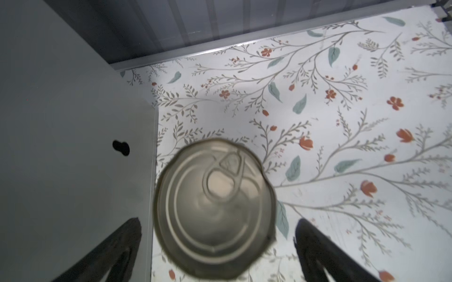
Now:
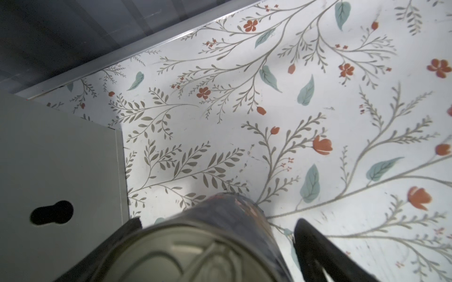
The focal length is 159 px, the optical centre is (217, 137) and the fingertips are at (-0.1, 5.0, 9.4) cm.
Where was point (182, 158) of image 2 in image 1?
[201, 138]
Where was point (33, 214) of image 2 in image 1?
[113, 142]
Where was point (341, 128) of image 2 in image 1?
[321, 133]
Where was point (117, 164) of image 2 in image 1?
[153, 134]
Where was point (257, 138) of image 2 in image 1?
[259, 131]
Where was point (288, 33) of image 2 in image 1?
[292, 62]
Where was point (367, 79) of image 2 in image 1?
[344, 103]
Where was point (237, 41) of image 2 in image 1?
[254, 62]
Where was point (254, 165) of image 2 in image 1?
[255, 150]
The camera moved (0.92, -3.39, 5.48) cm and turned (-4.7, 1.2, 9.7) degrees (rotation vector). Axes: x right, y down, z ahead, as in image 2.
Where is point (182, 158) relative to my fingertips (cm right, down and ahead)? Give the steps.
In image 1: (201, 138)
Lens distortion: small
With the camera's turn undone = (201, 138) rotated by (4.7, -1.2, -9.7) degrees = (197, 128)
Disparity in y = 128 − 158 = -30 px
Pixels from centre = 128 − 137 = -9 px
Depth = (focal length × move down − pixels from centre × move ahead) / disparity = (159 × (-3.39) − (-9) × 5.48) / (-30) = (-539.01 − (-49.32)) / (-30) = -489.69 / (-30) = 16.3 cm
Right of the camera ≈ -3.7 cm
Down from the camera ≈ 2.0 cm
Offset = (right, down, depth) − fingertips = (-3.7, 2.0, 16.3) − (-0.1, 5.0, 9.4) = (-3.6, -3.0, 6.9) cm
Between the fingers? no
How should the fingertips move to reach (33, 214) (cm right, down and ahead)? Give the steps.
In image 1: (113, 142)
Lens distortion: small
With the camera's turn undone = (113, 142) rotated by (4.7, -1.2, -9.7) degrees = (110, 147)
Disparity in x = 110 − 33 = 77 px
Pixels from centre = 110 − 217 = -107 px
Depth = (focal length × move right − pixels from centre × move ahead) / disparity = (159 × 0.92 − (-107) × 5.48) / 77 = (146.28 − (-586.36)) / 77 = 732.64 / 77 = 9.5 cm
Right of the camera ≈ -11.1 cm
Down from the camera ≈ 4.4 cm
Offset = (right, down, depth) − fingertips = (-11.1, 4.4, 9.5) − (-0.1, 5.0, 9.4) = (-11.0, -0.6, 0.1) cm
Between the fingers? no
